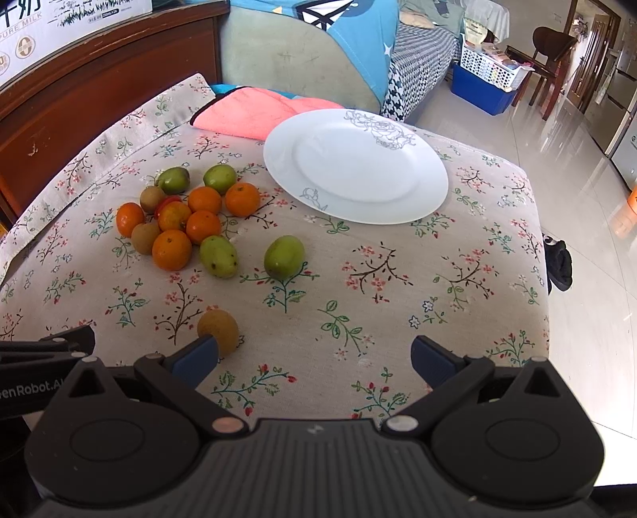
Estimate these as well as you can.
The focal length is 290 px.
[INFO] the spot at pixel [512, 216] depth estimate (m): 0.302
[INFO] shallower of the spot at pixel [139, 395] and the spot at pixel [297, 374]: spot at pixel [139, 395]
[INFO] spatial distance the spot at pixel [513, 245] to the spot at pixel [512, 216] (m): 0.053
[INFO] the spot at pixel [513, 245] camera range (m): 0.275
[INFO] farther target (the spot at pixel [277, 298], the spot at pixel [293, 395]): spot at pixel [277, 298]
